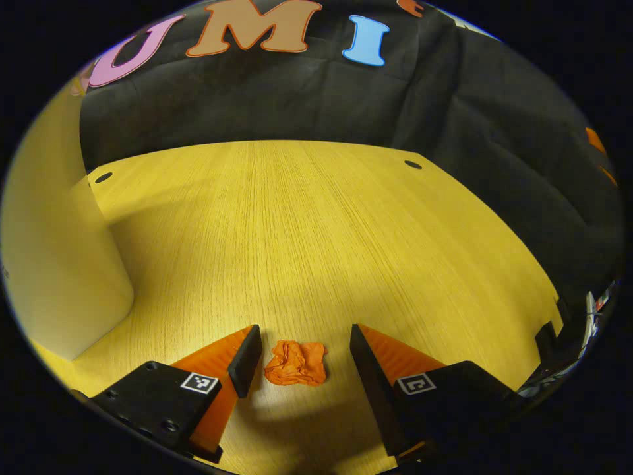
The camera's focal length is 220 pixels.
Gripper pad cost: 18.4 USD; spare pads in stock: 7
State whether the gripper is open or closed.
The gripper is open.

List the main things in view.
In view are a gripper with two jaws, a crumpled orange item, a yellow wood-grain table, a pale upright object on the left, dark fabric and some colourful letters.

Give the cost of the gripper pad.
The gripper pad costs 18.4 USD.

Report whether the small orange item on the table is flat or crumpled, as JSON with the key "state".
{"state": "crumpled"}

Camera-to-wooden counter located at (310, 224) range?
0.267m

